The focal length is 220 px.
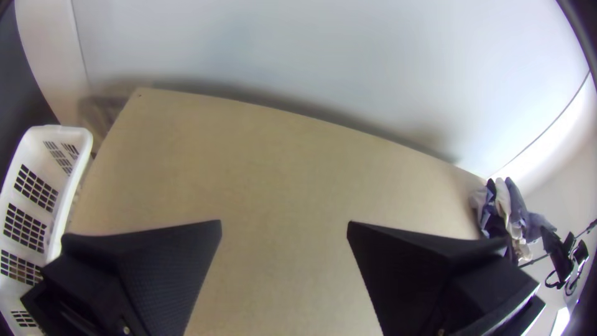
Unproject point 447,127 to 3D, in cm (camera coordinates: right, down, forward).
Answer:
(56.4, -15.2, 56.9)

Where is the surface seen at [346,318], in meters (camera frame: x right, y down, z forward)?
(0.100, 0.232, 0.272)

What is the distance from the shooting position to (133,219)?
0.888 ft

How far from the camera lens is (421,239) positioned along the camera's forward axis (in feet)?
0.197

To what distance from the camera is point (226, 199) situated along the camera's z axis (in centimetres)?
32.8

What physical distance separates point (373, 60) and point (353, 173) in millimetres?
278

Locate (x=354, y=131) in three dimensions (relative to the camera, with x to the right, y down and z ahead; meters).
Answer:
(0.164, -0.094, 0.474)

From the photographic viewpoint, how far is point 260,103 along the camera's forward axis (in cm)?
58.8

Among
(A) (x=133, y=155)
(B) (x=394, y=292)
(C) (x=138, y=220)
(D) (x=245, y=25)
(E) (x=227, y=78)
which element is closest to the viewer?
(B) (x=394, y=292)

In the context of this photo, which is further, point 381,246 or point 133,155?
point 133,155

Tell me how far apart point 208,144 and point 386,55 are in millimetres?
442

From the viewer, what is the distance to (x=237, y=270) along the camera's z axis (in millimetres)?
280

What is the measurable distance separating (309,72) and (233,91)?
8.41 inches

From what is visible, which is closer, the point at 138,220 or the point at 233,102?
the point at 138,220

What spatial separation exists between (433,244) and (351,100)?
558 millimetres

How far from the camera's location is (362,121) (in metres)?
0.609

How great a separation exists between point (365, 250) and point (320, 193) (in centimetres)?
28.7

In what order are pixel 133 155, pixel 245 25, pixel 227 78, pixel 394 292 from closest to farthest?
1. pixel 394 292
2. pixel 133 155
3. pixel 245 25
4. pixel 227 78

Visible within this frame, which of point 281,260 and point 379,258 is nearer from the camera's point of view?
point 379,258

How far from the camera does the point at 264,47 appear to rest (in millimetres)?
432

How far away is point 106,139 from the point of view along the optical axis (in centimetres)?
31.9

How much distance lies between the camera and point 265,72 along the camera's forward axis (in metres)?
0.494

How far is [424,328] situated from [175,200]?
339 mm
